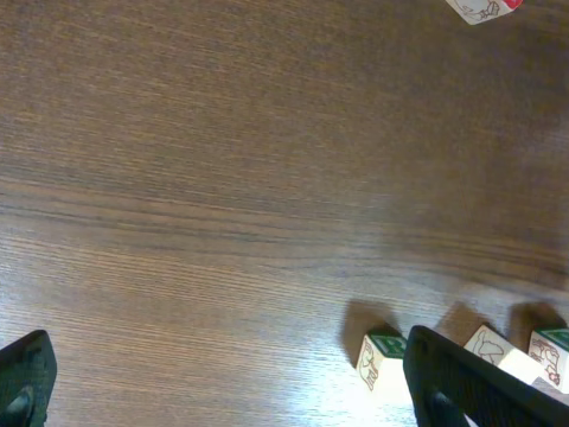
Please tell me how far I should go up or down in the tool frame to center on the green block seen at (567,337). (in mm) down by 121 millimeters
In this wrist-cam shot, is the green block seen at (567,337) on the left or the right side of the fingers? right
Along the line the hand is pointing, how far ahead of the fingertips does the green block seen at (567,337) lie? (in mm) 130 millimeters
